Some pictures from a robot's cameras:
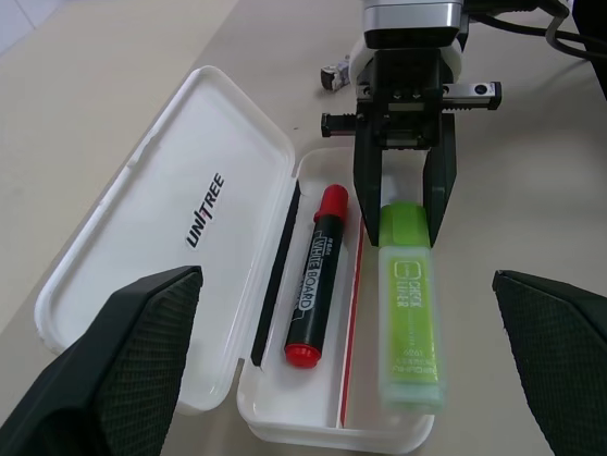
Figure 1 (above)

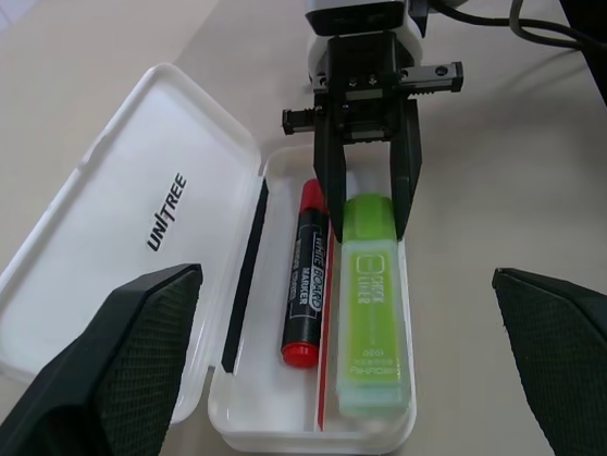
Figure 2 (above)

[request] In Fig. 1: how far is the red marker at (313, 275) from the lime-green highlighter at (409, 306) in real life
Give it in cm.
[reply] Approx. 6.1 cm.
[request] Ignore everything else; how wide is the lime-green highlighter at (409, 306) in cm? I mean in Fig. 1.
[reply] Approx. 2.5 cm.
